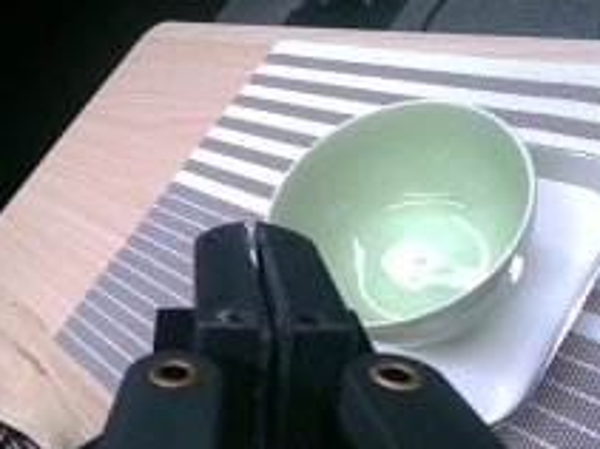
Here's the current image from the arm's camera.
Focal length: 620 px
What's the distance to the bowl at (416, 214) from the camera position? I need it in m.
around 0.344 m
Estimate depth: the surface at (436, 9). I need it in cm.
around 157.0 cm
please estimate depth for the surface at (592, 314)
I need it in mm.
around 298 mm
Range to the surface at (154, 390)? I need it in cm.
around 6.6 cm
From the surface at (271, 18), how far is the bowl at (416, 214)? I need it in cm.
around 159.5 cm
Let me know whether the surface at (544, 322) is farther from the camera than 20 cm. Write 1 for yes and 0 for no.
1
